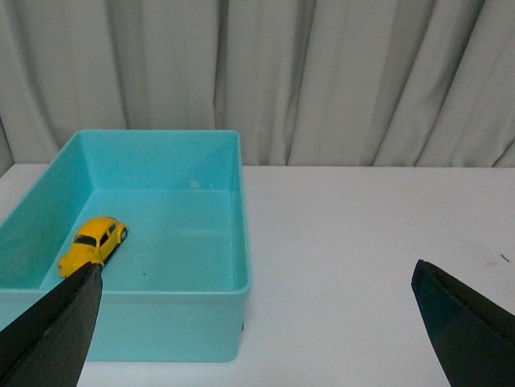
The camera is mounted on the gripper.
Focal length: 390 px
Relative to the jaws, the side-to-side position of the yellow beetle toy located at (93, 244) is 0.145 m to the left.
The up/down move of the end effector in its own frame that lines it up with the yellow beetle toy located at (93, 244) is 0.206 m down.
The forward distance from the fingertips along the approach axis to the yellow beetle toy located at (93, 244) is 0.263 m.
